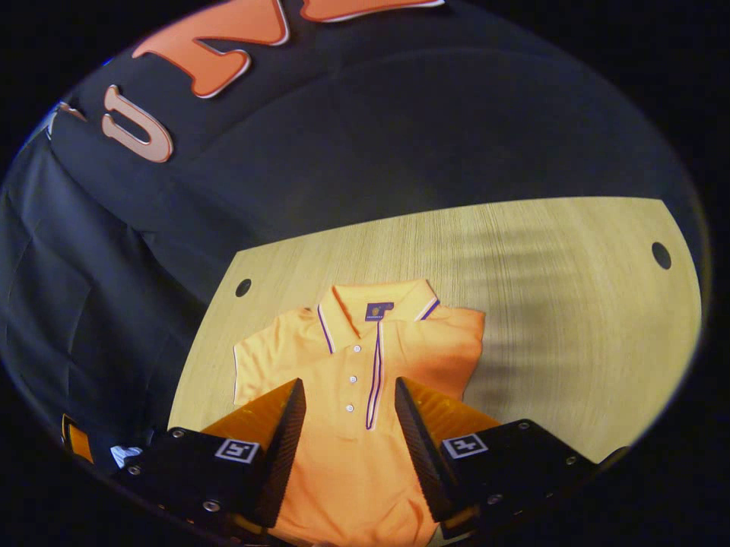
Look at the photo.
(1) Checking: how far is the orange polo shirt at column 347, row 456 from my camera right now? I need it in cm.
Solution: Around 19.0 centimetres
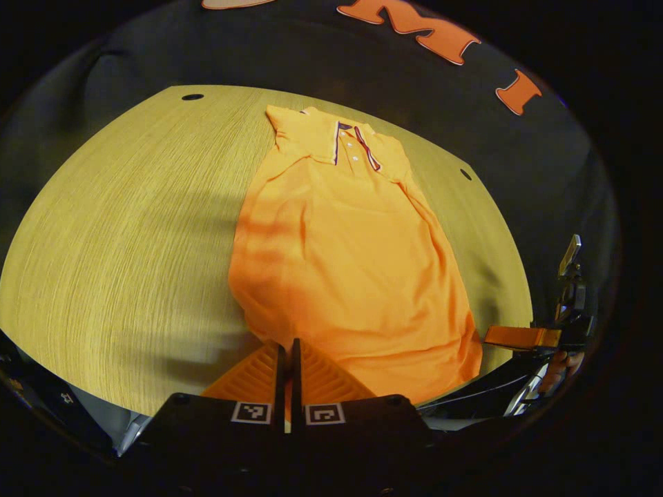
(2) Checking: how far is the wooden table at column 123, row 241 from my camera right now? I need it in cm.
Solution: Around 14.5 centimetres
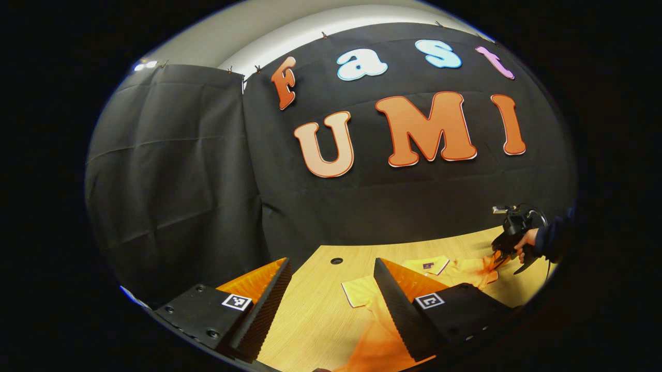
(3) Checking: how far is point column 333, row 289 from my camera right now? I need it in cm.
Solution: Around 43.3 centimetres
